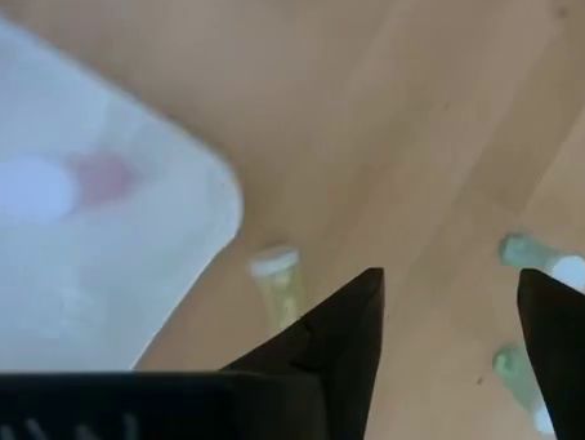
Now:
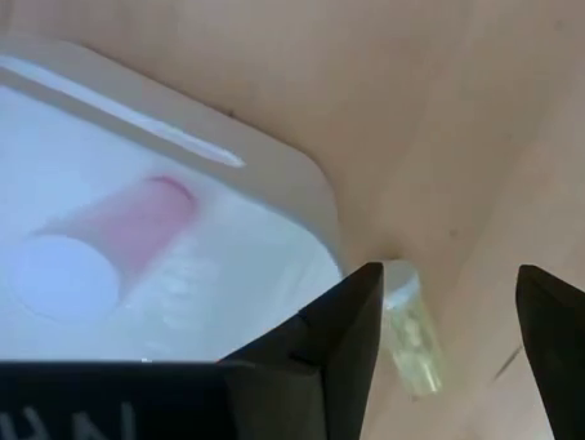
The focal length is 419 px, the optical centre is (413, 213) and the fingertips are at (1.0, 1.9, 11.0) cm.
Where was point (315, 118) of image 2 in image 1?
[235, 130]
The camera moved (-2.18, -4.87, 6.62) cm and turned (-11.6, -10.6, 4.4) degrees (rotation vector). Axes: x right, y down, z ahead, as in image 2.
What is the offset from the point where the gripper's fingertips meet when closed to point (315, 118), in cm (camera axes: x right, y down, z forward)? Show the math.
In image 1: (235, 130)
Lens distortion: small
With the camera's turn undone = (235, 130) rotated by (11.6, 10.6, -4.4) degrees = (305, 56)
Disparity in y = 56 − 118 = -62 px
Pixels from centre = 56 − 213 = -157 px
Depth = (focal length × move down − pixels from centre × move ahead) / disparity = (419 × (-4.87) − (-157) × 6.62) / (-62) = (-2040.53 − (-1039.34)) / (-62) = -1001.19 / (-62) = 16.1 cm
Right of the camera = (x − centre x) × depth / focal length = (315 − 413) × 16.1 / 419 = -3.8 cm
Down from the camera = (y − centre y) × depth / focal length = (118 − 213) × 16.1 / 419 = -3.7 cm
From the fingertips = (right, down, depth) − fingertips = (-3.8, -3.7, 16.1) − (1.0, 1.9, 11.0) = (-4.8, -5.6, 5.1) cm
Between the fingers? no
